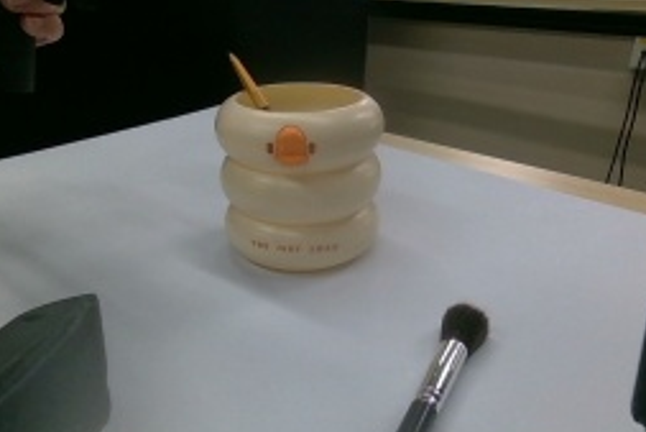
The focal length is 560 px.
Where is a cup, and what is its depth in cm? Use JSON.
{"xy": [300, 169], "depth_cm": 30.7}
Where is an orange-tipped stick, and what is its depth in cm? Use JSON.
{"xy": [256, 93], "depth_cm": 35.4}
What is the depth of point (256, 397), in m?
0.254
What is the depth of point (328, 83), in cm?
140.5
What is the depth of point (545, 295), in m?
0.323
